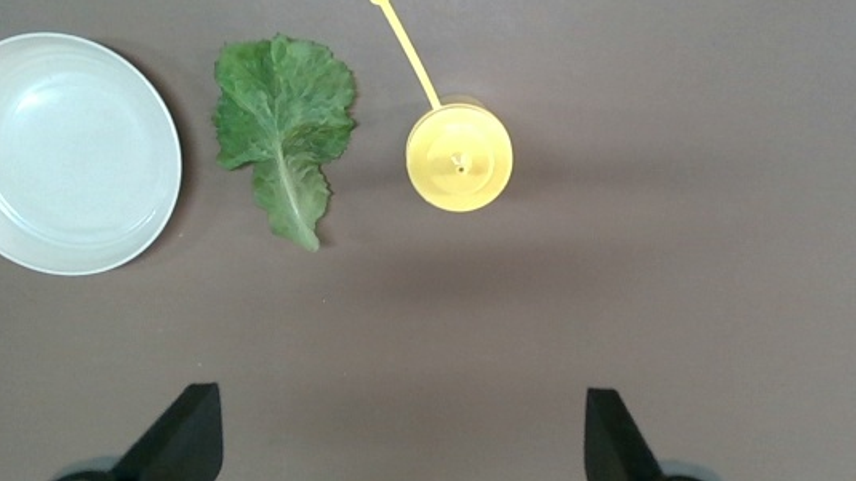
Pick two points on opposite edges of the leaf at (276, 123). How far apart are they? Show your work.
Actual size ≈ 13.8 cm
Edge pixels: (254, 197), (301, 40)
Size in the image = sqrt((301 - 254)^2 + (197 - 40)^2) = 164 px
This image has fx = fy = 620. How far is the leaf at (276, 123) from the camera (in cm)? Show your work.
Depth = focal length * actual size / size in the image = 620 * 13.8 / 164 = 52.2 cm
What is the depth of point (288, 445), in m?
0.570
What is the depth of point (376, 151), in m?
0.525
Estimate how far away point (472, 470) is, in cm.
57.5
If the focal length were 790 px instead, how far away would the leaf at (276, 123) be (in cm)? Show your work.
Depth = focal length * actual size / size in the image = 790 * 13.8 / 164 = 66.5 cm
